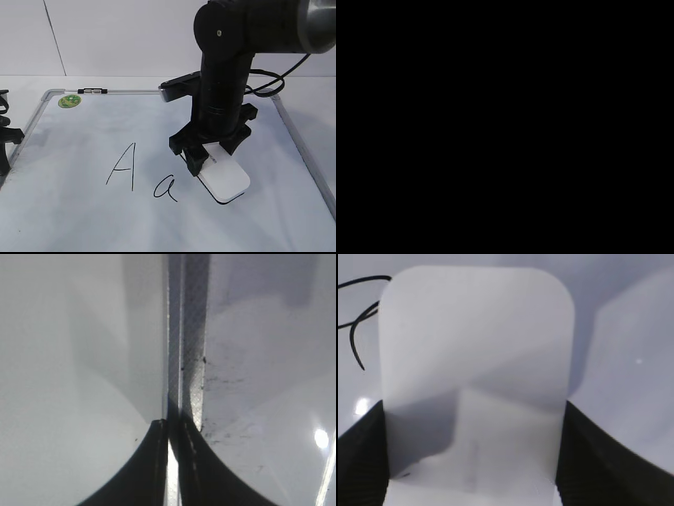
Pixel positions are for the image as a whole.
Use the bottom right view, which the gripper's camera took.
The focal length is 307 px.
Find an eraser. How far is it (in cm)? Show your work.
Pixel: (473, 365)
Endpoints: (382, 390), (567, 390)
Apparent span = 567 - 382 = 185 px
Actual span ≈ 6.0 cm
Depth = focal length · actual span / apparent span = 307 · 6.0 / 185 = 10.0 cm
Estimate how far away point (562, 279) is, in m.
0.164
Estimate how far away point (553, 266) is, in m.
0.162
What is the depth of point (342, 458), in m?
0.078
